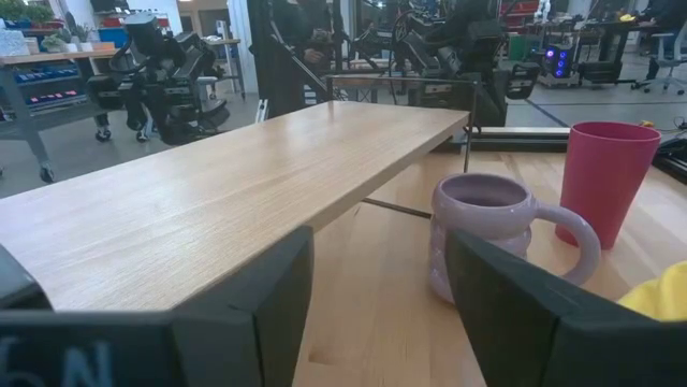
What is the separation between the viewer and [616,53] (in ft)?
11.986

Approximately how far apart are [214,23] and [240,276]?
4.850m

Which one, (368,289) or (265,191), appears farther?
(368,289)

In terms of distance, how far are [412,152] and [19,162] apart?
11.287 ft

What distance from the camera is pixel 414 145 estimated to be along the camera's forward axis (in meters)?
0.303

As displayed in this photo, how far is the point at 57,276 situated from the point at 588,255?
352 mm

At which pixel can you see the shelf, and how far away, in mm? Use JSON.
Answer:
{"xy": [216, 204], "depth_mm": 208}

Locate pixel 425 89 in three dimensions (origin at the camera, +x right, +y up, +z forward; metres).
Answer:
(0.118, 0.145, 0.488)

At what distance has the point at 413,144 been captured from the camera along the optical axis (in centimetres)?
30.6

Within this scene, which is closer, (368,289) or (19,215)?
(19,215)

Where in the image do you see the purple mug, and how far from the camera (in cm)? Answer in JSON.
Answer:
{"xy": [487, 219], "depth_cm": 27.6}

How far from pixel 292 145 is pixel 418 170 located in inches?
14.84

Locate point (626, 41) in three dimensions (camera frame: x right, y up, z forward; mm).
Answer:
(2989, 1596, 3634)

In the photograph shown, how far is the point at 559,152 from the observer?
683 millimetres

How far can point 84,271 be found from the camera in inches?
5.97

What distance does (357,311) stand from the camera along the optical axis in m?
0.330

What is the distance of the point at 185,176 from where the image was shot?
0.252 m

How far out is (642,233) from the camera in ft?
1.412

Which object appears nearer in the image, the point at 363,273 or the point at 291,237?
the point at 291,237
